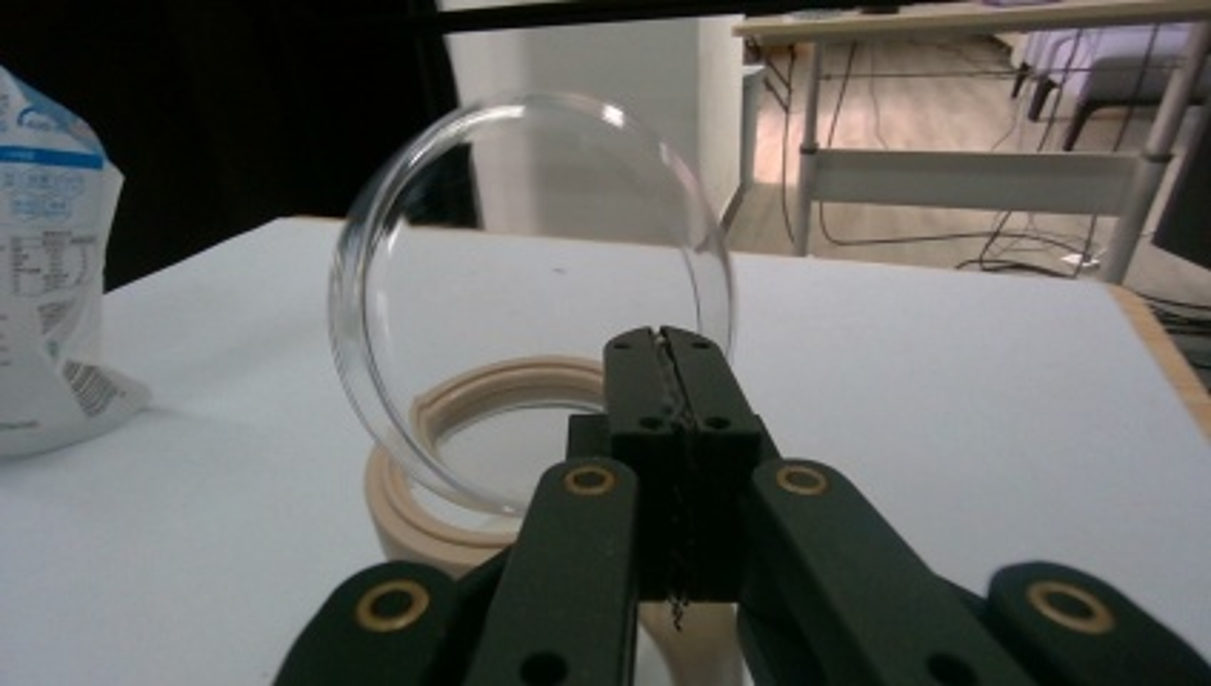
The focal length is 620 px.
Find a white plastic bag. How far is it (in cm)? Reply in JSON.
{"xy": [69, 398], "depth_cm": 31.6}
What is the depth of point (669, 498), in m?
0.082
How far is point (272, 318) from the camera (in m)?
0.436
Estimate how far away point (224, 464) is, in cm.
30.5
